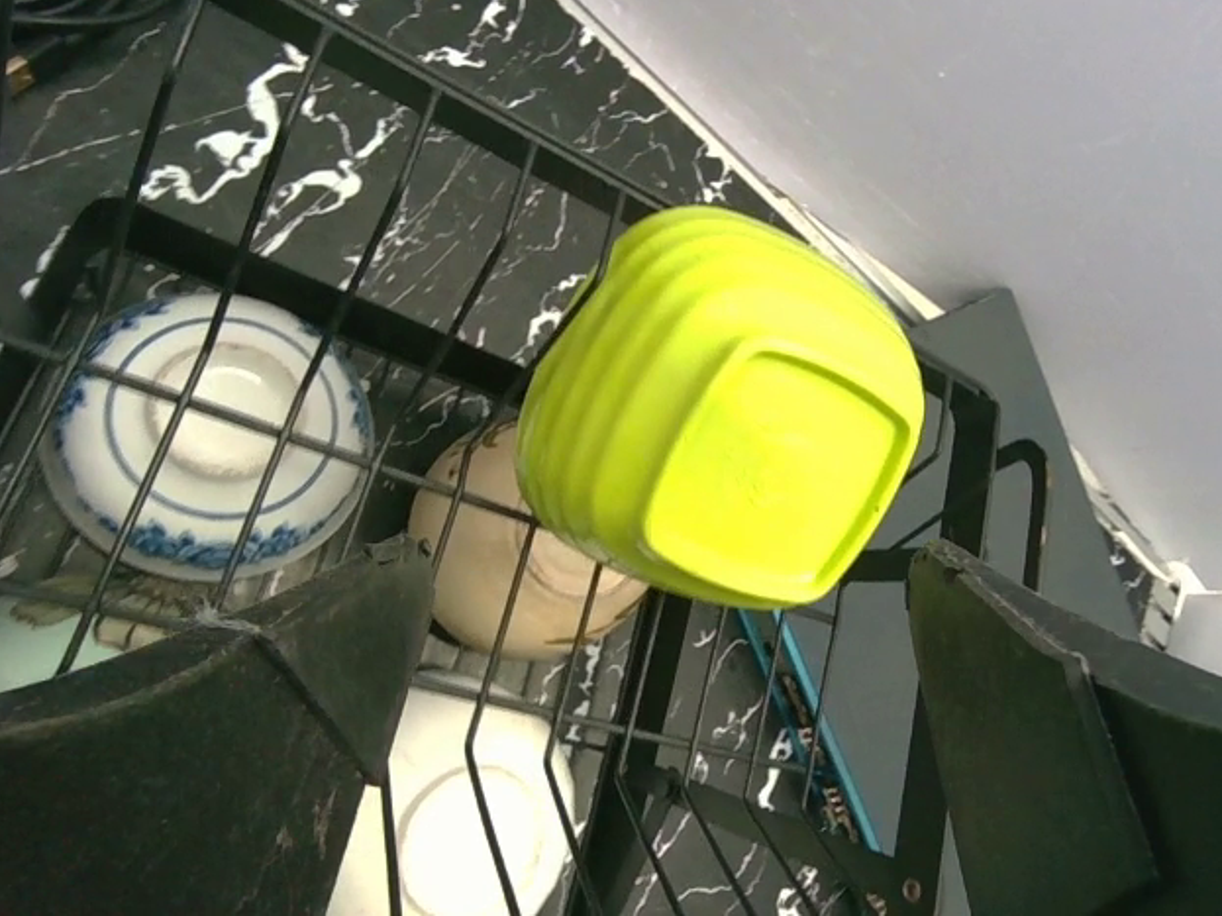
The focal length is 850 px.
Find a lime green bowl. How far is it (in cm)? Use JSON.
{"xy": [726, 401], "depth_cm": 18.5}
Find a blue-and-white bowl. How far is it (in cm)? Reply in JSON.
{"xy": [102, 436], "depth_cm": 29.2}
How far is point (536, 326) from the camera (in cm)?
45.8
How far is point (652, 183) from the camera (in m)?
0.51
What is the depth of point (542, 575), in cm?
34.6
